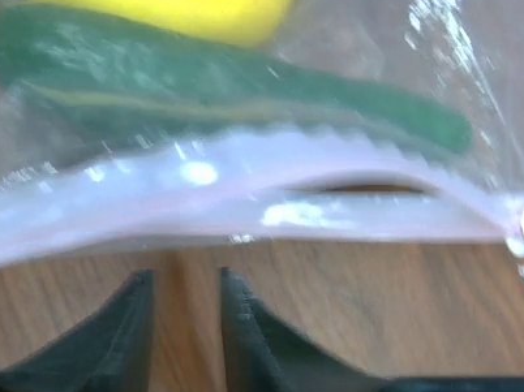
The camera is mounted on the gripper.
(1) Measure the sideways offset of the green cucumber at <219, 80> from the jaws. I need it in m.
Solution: right: 0.012
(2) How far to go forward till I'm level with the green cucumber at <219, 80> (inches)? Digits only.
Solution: 3.3
